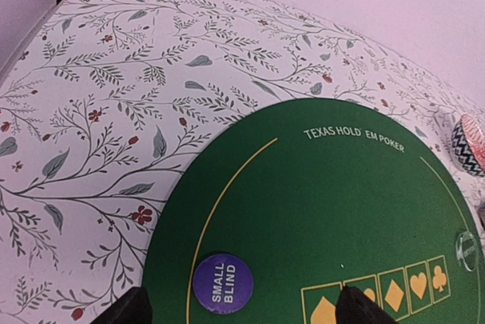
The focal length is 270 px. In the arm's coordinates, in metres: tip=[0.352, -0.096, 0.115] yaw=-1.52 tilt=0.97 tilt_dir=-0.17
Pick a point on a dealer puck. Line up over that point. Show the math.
Dealer puck: at (223, 284)
Where the gripper would land: (201, 300)
Gap right in the picture ≈ 0.016 m
Gap up in the picture ≈ 0.012 m
Picture right, in the arm's axes = (cos(yaw), sin(yaw)) = (cos(-1.52), sin(-1.52)) = (0.051, -0.999)
Picture up, in the arm's axes = (-sin(yaw), cos(yaw)) = (0.999, 0.051)
Move = gap right · picture right + gap up · picture up = 0.016 · (0.051, -0.999) + 0.012 · (0.999, 0.051) = (0.013, -0.015) m
Goal = tip + move = (0.352, -0.096) + (0.013, -0.015) = (0.365, -0.111) m
Length of the move = √(0.013² + (-0.015)²) = 0.01985 m
Lined up already (within 0.02 m)? 0.01985 < 0.02, so yes
